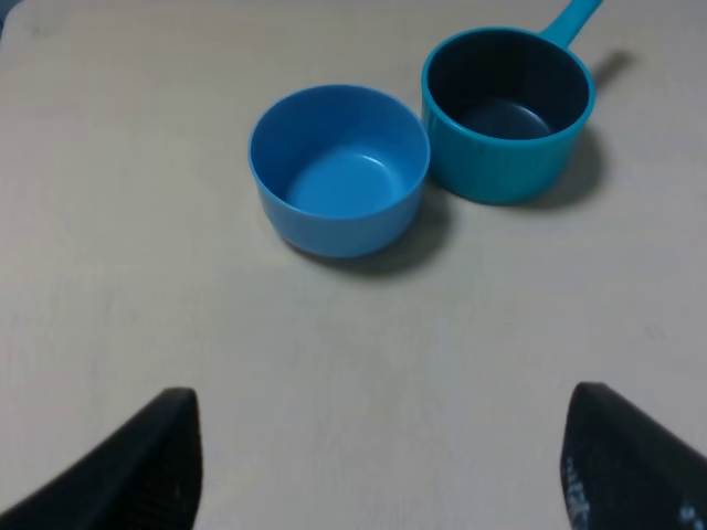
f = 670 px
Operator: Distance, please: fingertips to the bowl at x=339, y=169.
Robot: 14.1 in
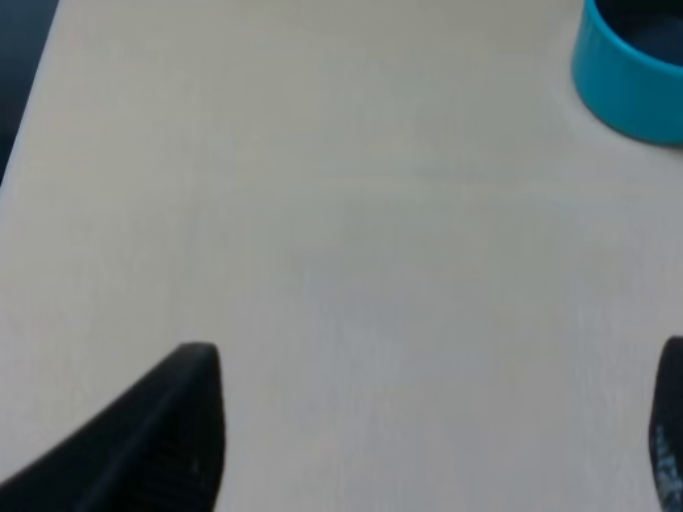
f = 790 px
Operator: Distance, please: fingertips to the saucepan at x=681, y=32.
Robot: 16.9 in
